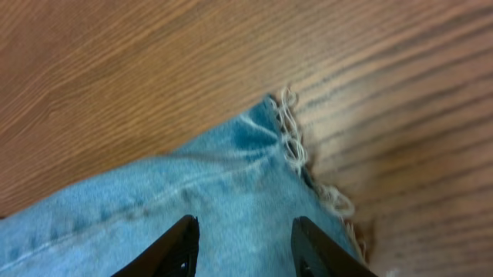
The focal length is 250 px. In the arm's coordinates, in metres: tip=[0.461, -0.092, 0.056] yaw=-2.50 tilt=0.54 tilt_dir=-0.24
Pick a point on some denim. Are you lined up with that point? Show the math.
Denim: pixel (226, 181)
Where the gripper would land: (280, 193)
Error right in the image: about -0.035 m
Error up in the image: about 0.005 m
Image right, in the arm's axes = (cos(yaw), sin(yaw)) = (cos(-2.50), sin(-2.50)) = (-0.801, -0.598)
Image up, in the arm's axes = (-sin(yaw), cos(yaw)) = (0.598, -0.801)
Move = error right * image right + error up * image up = -0.035 * (-0.801, -0.598) + 0.005 * (0.598, -0.801) = (0.031, 0.017) m
Goal = tip + move = (0.461, -0.092) + (0.031, 0.017) = (0.492, -0.075) m
Distance to move = sqrt(0.031^2 + 0.017^2) = 0.035 m
Lined up (within 0.02 m)? 0.035 >= 0.02, so no
